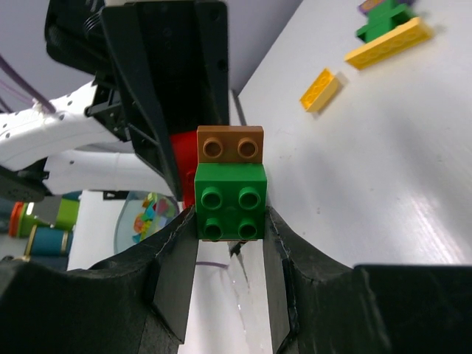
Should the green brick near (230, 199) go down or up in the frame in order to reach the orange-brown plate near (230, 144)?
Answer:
Up.
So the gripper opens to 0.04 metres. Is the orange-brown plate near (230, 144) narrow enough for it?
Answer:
Yes.
